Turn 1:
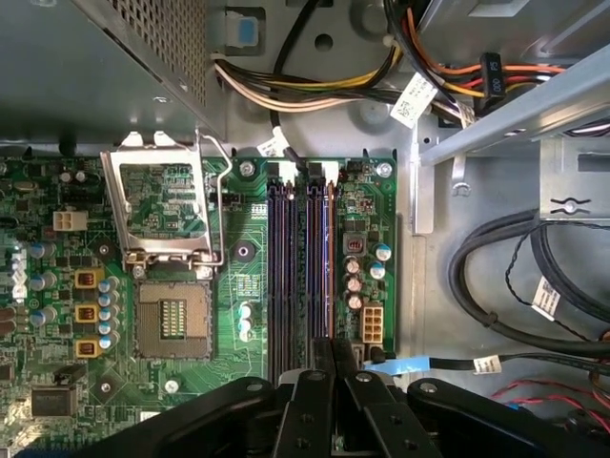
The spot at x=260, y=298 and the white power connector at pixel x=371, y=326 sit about 6 cm from each other.
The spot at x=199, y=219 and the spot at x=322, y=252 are 7 cm apart.
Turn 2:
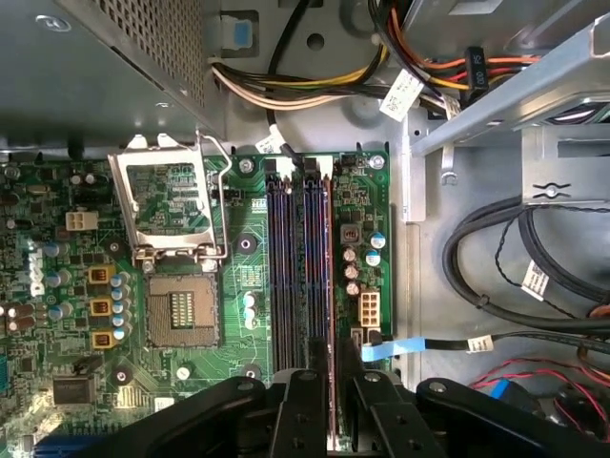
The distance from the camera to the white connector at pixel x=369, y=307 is 20 cm.
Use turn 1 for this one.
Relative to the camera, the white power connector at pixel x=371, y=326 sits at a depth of 19 cm.
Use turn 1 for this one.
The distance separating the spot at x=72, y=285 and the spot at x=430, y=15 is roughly 21 cm.
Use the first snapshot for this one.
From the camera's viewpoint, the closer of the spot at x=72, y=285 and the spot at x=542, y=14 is the spot at x=542, y=14.
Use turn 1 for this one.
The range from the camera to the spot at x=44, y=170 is 20 cm.
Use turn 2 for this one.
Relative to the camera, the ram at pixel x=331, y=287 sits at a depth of 19 cm.
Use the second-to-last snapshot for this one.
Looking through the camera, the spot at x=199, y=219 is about 20 cm away.
